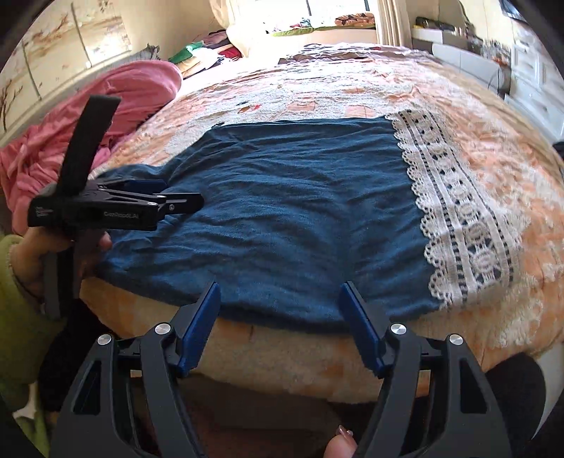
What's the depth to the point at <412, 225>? 11.7 cm
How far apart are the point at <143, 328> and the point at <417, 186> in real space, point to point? 24.7 cm
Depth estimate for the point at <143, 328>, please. 14.5 cm
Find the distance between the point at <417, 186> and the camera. 13.4 cm
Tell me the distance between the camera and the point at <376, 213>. 13.1 cm
